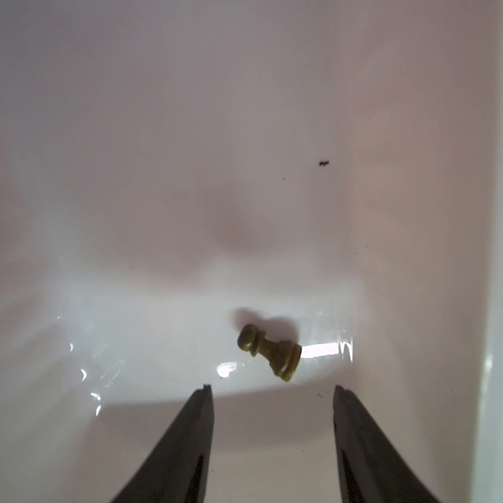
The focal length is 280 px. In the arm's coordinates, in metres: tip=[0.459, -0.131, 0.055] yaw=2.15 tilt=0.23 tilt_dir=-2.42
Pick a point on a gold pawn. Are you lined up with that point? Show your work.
Gold pawn: at (284, 351)
Spot straight below the gripper: (273, 349)
Offset right in the image ≈ 0.005 m
Offset up in the image ≈ 0.000 m
Image right, in the arm's axes = (cos(yaw), sin(yaw)) = (cos(2.15), sin(2.15)) = (-0.547, 0.837)
Image up, in the arm's axes = (-sin(yaw), cos(yaw)) = (-0.837, -0.547)
Move = offset right × image right + offset up × image up = 0.005 × (-0.547, 0.837) + 0.000 × (-0.837, -0.547) = (-0.003, 0.004) m
Goal = tip + move = (0.459, -0.131) + (-0.003, 0.004) = (0.456, -0.127) m
Distance to move = √((-0.003)² + 0.004²) = 0.005 m
Lined up (within 0.02 m)? 0.005 < 0.02, so yes
